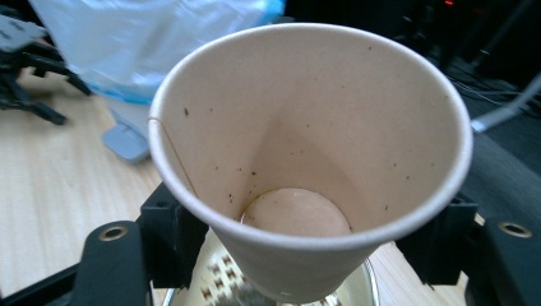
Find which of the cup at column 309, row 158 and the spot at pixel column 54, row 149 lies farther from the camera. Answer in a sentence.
The spot at pixel column 54, row 149 is further away.
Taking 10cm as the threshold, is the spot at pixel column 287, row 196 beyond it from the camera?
Yes.
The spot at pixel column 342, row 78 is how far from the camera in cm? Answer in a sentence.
The camera is 9.4cm from the spot at pixel column 342, row 78.
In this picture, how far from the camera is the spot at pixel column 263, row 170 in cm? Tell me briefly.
About 14.6cm from the camera.
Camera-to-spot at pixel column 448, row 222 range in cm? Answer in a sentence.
I'd estimate 6.8cm.
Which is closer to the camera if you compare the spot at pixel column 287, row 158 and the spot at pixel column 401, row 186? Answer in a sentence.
The spot at pixel column 401, row 186 is closest.
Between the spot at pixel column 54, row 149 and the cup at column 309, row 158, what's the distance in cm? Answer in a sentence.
It comes to 41.0cm.
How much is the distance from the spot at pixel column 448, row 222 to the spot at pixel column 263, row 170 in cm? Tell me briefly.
Best guess: 9.2cm.
